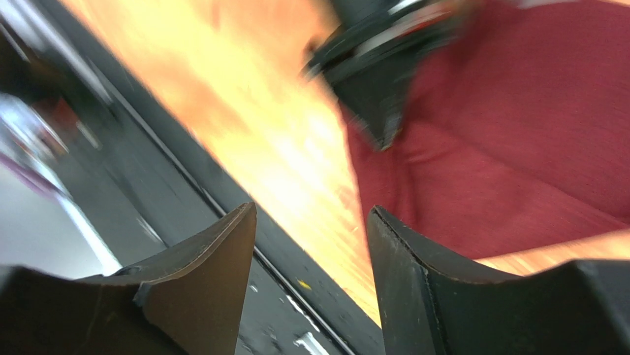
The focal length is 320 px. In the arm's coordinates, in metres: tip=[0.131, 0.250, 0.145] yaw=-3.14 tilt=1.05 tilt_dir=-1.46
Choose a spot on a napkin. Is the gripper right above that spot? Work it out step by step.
Napkin: at (518, 148)
Going straight down, the gripper lands at: (341, 218)
Error right in the image ~ 0.146 m
Error up in the image ~ 0.056 m
Image right, in the arm's axes = (cos(yaw), sin(yaw)) = (cos(-3.14), sin(-3.14)) = (-1.000, -0.002)
Image up, in the arm's axes = (-sin(yaw), cos(yaw)) = (0.002, -1.000)
Move = error right * image right + error up * image up = 0.146 * (-1.000, -0.002) + 0.056 * (0.002, -1.000) = (-0.146, -0.056) m
New position = tip + move = (0.131, 0.250) + (-0.146, -0.056) = (-0.015, 0.194) m
Length of the move = sqrt((-0.146)**2 + (-0.056)**2) = 0.156 m
Lined up (within 0.02 m)? 0.156 >= 0.02, so no
